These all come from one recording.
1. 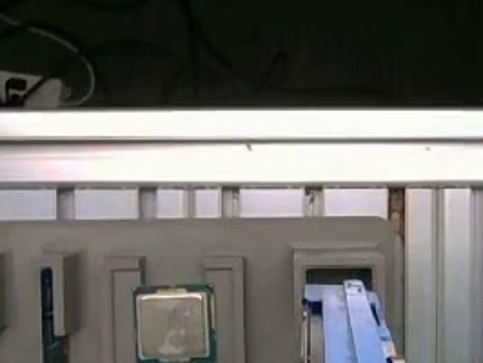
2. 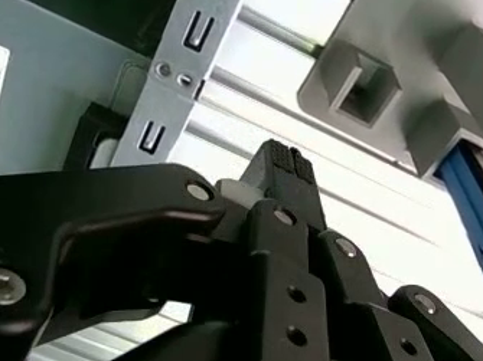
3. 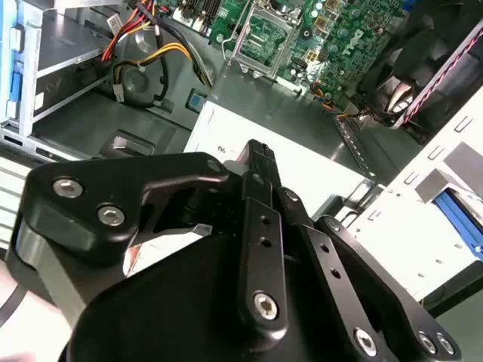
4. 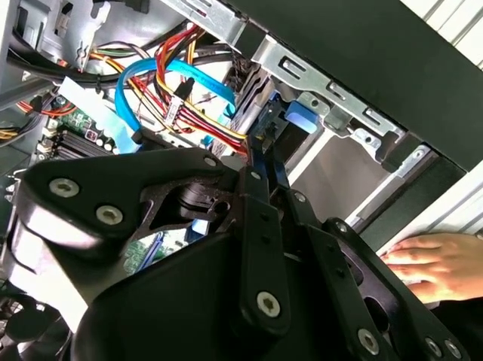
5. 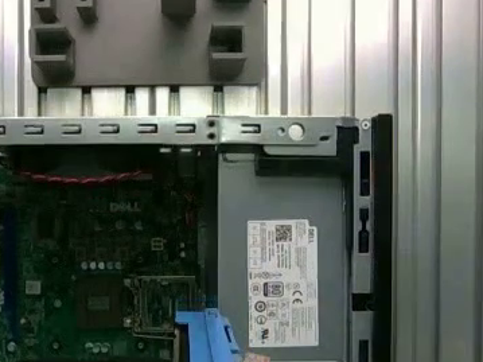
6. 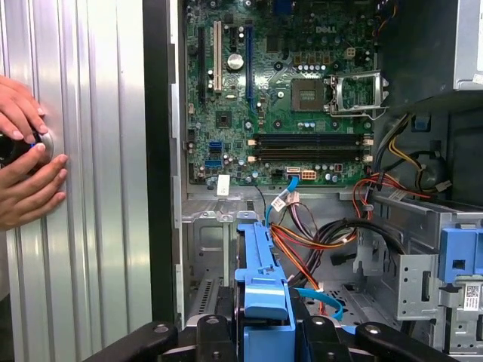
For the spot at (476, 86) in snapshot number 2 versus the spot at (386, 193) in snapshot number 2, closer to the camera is the spot at (476, 86) in snapshot number 2.
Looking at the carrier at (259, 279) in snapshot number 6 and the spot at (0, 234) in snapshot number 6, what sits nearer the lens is the carrier at (259, 279) in snapshot number 6.
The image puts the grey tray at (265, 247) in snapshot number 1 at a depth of 13.3 inches.
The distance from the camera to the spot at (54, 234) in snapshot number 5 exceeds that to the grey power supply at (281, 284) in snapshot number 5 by 4.8 inches.
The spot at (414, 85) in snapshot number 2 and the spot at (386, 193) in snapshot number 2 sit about 3.1 inches from each other.
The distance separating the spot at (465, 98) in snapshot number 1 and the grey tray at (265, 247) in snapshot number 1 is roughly 35.7 inches.
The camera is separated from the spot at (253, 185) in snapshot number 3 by 4.6 inches.
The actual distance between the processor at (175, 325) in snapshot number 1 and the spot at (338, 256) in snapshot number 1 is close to 3.2 inches.
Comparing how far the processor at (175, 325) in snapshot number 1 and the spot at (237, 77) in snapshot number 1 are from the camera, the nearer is the processor at (175, 325) in snapshot number 1.
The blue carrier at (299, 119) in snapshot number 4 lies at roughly 6.0 inches from the camera.
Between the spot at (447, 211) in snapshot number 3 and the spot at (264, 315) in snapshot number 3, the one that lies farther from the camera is the spot at (447, 211) in snapshot number 3.
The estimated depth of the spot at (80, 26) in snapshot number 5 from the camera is 18.8 inches.
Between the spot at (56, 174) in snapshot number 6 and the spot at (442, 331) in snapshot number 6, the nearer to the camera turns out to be the spot at (442, 331) in snapshot number 6.
